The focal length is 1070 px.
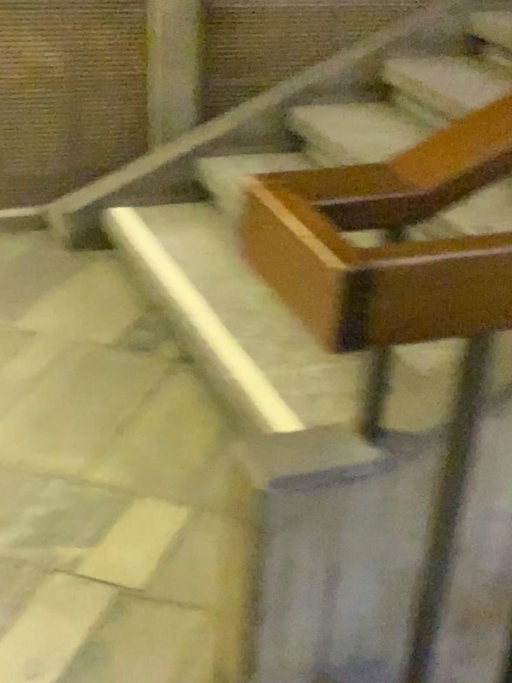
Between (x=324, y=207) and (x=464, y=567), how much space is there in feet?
2.54

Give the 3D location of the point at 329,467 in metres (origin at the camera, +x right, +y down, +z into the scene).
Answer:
(0.11, 0.19, 1.60)

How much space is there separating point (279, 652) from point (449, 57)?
8.28 feet

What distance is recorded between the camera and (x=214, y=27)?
11.9 ft

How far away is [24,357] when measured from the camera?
2894mm

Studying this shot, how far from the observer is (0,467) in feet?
7.96

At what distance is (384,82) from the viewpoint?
3663mm

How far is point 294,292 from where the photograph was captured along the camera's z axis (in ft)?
4.64

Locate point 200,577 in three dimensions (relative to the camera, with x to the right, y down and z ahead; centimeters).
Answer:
(-11, 47, 211)

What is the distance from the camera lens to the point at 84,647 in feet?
6.34

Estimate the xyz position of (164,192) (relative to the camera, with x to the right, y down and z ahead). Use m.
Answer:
(-0.31, -0.50, 3.66)

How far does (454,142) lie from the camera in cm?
147

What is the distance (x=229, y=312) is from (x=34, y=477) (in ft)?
2.46

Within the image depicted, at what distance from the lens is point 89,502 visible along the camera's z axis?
91.6 inches

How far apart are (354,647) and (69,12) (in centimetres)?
237

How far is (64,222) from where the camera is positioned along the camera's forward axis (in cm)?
362
